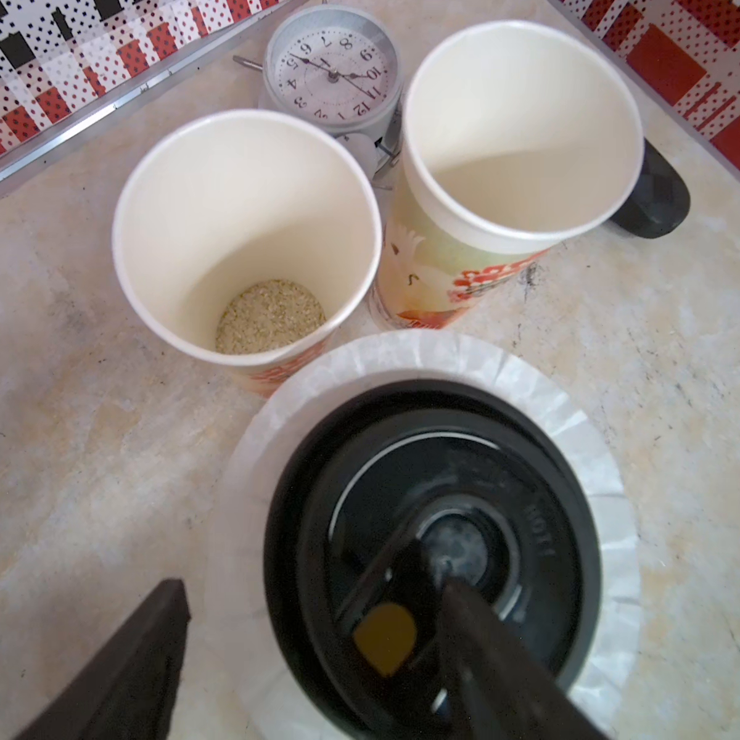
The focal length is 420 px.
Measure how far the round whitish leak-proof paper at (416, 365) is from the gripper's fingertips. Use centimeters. Around 6.5 centimeters.
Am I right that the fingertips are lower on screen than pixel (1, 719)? No.
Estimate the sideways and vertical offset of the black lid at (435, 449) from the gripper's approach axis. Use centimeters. Right: 3.1 centimeters and up: 2.3 centimeters.
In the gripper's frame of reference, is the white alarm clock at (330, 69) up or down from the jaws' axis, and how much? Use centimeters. Up: 13.2 centimeters.
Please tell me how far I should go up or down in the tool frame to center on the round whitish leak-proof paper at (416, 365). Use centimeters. Up: 3.2 centimeters.
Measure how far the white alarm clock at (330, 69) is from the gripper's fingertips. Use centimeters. Around 33.6 centimeters.
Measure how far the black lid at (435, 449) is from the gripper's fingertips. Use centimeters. Around 4.5 centimeters.
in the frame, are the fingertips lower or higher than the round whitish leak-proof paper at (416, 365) Lower.
